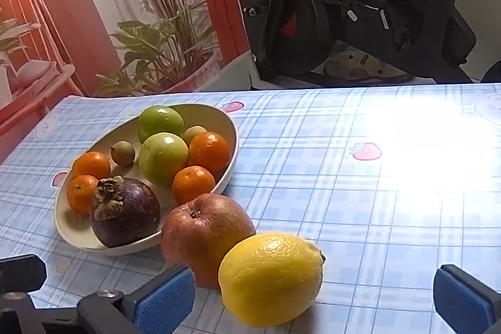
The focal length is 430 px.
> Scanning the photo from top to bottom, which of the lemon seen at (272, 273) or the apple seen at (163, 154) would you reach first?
the apple
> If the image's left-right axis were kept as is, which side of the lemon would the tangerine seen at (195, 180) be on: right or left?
left
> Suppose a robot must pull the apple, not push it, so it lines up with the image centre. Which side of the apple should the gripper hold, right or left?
right
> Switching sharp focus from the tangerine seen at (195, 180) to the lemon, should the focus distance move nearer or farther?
nearer
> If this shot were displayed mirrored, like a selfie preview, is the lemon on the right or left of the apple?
left
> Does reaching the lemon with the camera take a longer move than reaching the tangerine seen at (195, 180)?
no
